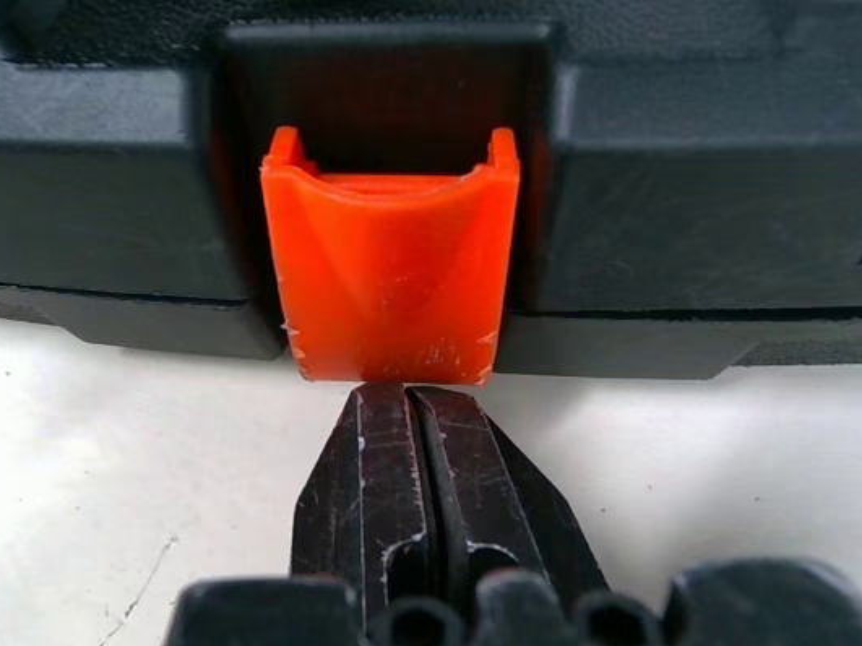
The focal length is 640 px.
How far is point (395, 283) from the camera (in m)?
0.074
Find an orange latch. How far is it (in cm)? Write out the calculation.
Location: (390, 260)
Endpoints: (272, 254), (508, 255)
Span in the image = √((508 - 272)² + (255 - 254)²) = 236 px
Physical span ≈ 2.6 cm
Distance from the camera = focal length × physical span / span in the image = 640 × 2.6 / 236 = 7.1 cm
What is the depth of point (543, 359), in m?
0.096
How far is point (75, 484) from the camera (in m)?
0.110
